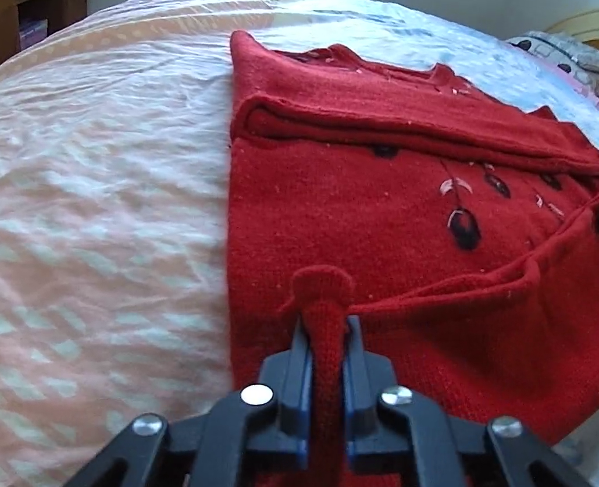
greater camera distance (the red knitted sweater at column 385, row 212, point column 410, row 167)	point column 410, row 167
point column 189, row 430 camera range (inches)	3
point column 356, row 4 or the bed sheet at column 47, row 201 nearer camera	bed sheet at column 47, row 201
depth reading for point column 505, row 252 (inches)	7
